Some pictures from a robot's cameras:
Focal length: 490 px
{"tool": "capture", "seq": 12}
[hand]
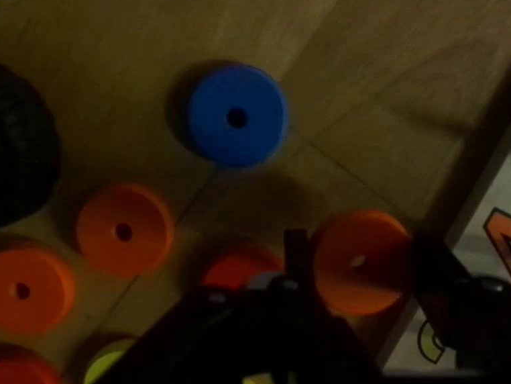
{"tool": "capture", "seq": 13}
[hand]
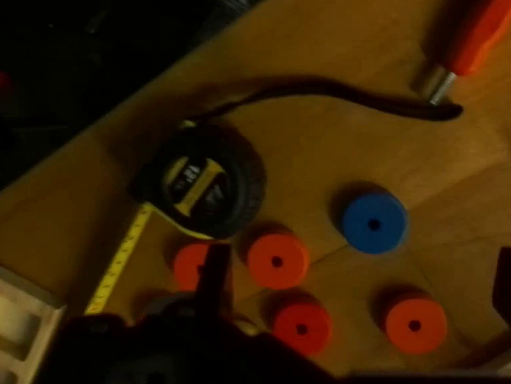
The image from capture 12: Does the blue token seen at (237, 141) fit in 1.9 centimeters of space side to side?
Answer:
no
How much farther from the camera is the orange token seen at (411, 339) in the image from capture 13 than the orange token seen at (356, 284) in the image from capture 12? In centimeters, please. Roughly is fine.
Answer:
14
